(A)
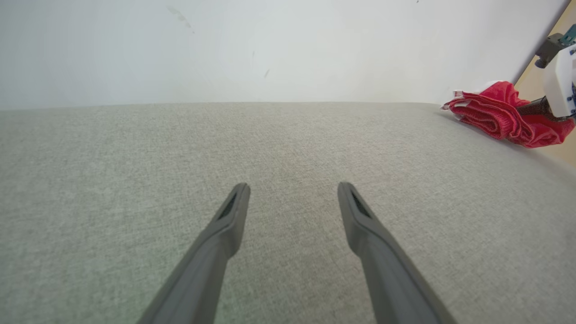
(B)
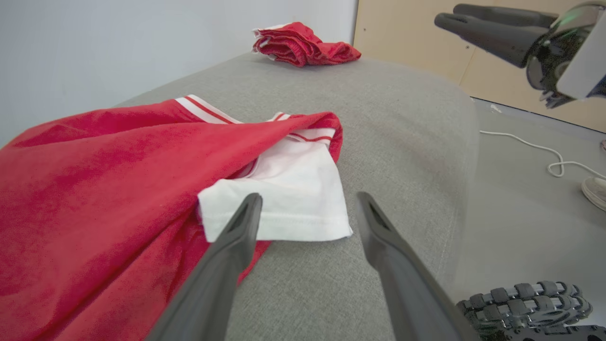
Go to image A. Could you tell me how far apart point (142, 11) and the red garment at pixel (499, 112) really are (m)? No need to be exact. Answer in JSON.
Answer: {"result_m": 0.58}
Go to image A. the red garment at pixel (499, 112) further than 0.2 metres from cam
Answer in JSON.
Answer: {"result": true}
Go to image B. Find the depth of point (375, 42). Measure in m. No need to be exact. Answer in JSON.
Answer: {"result_m": 1.23}
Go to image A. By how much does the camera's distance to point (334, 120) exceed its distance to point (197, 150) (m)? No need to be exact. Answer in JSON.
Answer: {"result_m": 0.10}
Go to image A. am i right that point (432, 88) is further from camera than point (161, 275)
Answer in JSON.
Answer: {"result": true}
